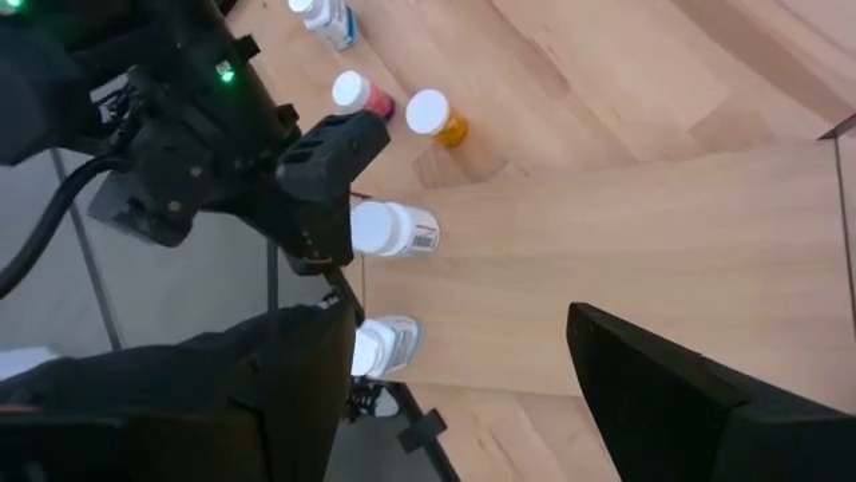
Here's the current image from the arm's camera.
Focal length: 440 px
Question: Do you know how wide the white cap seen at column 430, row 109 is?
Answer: 4.5 cm

